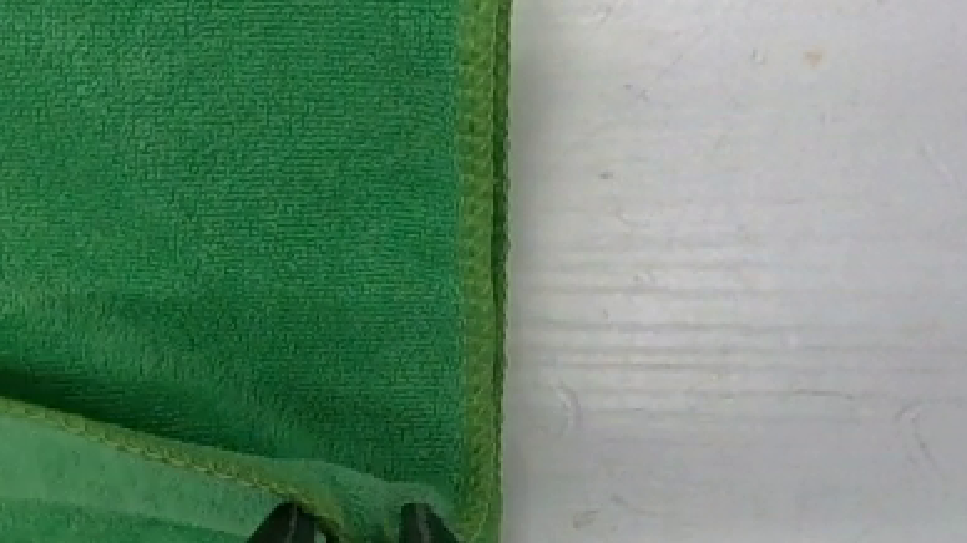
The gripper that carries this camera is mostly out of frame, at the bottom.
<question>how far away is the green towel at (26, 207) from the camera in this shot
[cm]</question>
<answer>17.1 cm.</answer>
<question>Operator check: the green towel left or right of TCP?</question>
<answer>Left.</answer>
